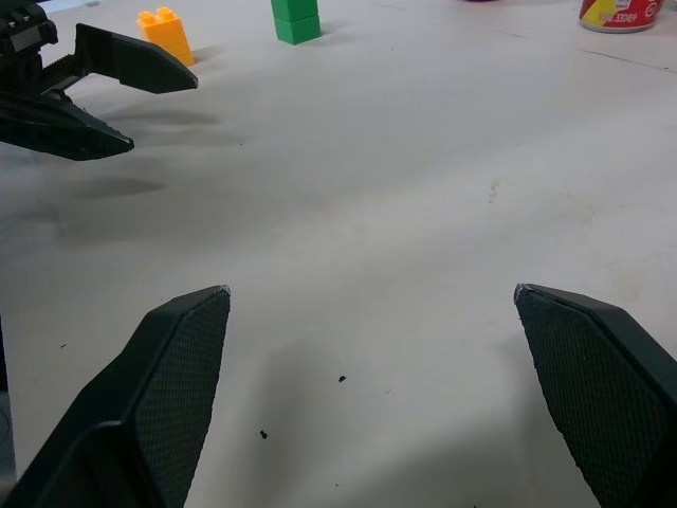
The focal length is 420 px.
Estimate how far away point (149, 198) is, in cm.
21.8
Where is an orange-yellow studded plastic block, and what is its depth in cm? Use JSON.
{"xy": [163, 29], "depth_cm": 32.6}
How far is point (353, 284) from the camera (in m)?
0.16
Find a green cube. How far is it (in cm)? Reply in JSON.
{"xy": [294, 32], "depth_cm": 36.7}
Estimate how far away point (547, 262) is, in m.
0.15
